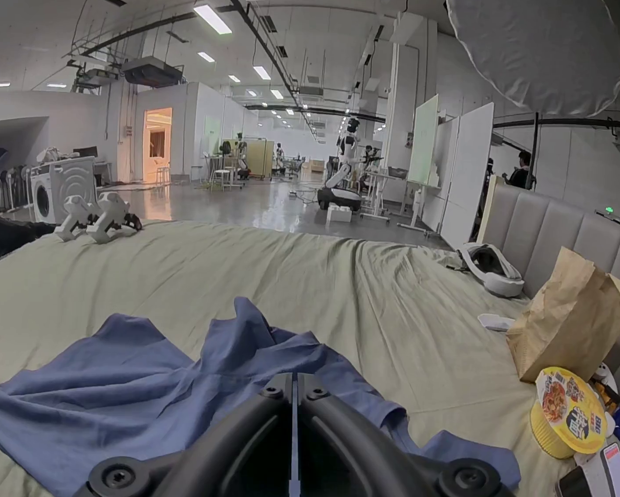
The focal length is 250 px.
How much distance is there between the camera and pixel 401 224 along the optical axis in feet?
12.37

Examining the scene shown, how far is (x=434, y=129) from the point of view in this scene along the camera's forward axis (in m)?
3.16

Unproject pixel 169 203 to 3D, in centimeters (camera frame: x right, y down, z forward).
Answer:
(-245.0, -85.3, 392.9)

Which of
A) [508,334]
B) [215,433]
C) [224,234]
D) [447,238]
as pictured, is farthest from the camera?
[447,238]

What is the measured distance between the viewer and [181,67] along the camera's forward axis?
5.23m

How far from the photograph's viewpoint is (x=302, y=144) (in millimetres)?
6700

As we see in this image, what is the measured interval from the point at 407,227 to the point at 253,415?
390.3 cm

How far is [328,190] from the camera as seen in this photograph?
3.88 m

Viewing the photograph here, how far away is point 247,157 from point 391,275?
6.65m

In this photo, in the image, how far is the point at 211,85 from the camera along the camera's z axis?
6.08 m

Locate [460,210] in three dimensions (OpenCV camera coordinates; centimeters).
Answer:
(176.8, -47.4, 260.3)

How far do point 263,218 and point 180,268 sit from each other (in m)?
2.84

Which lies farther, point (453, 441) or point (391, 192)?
point (391, 192)

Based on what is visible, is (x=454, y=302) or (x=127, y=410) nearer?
(x=127, y=410)

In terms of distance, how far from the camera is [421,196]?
154.40 inches

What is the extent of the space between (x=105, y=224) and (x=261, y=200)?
3803 millimetres

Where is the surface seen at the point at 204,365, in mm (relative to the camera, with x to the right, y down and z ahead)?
(-141, 155, 289)

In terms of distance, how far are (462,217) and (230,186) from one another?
477.6 centimetres

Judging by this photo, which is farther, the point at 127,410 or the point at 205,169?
the point at 205,169

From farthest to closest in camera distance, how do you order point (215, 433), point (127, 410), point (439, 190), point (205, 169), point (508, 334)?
point (205, 169) → point (439, 190) → point (508, 334) → point (127, 410) → point (215, 433)

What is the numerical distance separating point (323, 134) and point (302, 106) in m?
1.01

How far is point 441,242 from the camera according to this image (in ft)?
10.35

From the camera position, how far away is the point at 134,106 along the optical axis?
17.479ft
